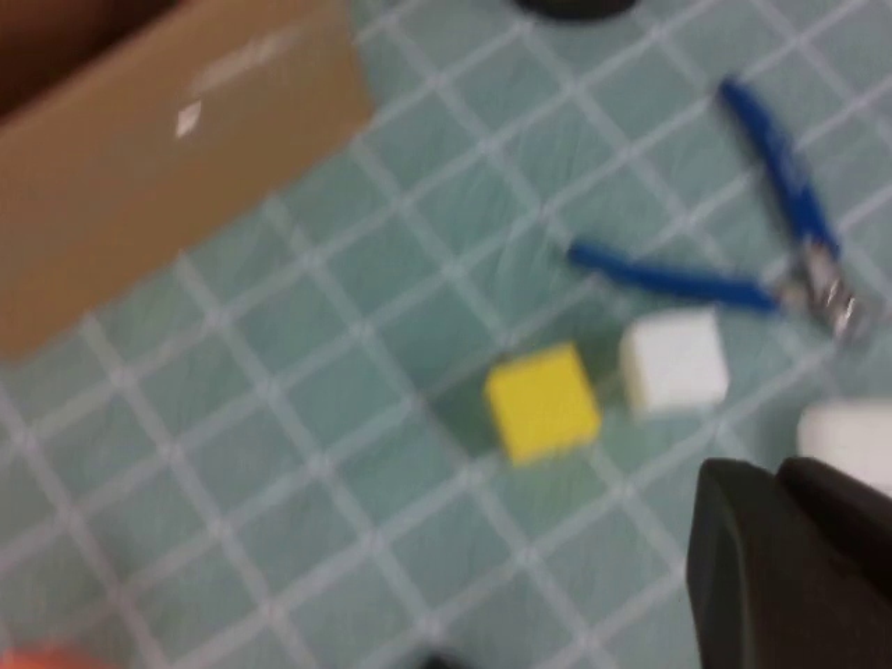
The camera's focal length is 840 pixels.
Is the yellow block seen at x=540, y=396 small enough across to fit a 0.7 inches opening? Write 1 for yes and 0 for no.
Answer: 0
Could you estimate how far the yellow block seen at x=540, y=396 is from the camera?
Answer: 31.3 centimetres
